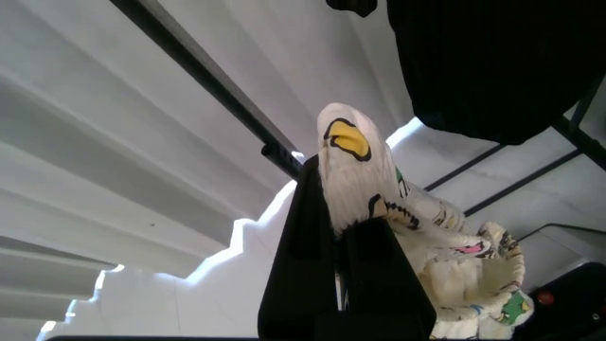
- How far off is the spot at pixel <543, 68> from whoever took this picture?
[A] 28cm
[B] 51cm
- [B] 51cm
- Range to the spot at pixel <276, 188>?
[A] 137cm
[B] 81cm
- [A] 137cm
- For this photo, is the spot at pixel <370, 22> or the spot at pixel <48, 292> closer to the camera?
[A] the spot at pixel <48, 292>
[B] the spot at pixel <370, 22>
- [B] the spot at pixel <370, 22>
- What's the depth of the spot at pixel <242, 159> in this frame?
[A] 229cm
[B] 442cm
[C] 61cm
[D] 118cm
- [D] 118cm
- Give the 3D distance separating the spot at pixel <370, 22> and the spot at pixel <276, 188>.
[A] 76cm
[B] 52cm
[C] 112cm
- [A] 76cm
